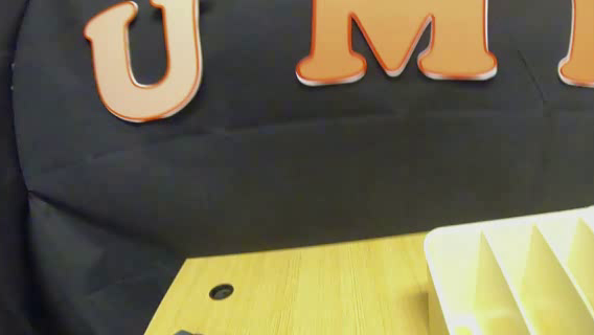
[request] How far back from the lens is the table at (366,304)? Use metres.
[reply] Maybe 0.524 m.
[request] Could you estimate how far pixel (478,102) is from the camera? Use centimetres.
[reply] 58.6 cm from the camera.
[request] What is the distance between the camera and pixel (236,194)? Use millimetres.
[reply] It's 723 mm away.
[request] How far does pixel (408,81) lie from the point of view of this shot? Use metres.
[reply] Depth: 0.590 m.
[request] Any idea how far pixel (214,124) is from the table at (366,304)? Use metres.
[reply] 0.478 m or so.
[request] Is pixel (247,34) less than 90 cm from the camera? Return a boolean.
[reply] True
